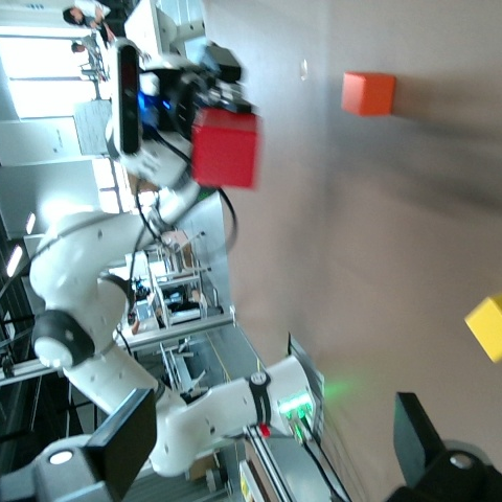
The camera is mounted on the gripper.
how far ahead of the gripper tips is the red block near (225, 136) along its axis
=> 7.9 in
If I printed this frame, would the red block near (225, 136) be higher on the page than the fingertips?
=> Yes
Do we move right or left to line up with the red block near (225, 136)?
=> Left
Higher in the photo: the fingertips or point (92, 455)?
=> The fingertips
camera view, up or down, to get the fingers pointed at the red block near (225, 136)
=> Up
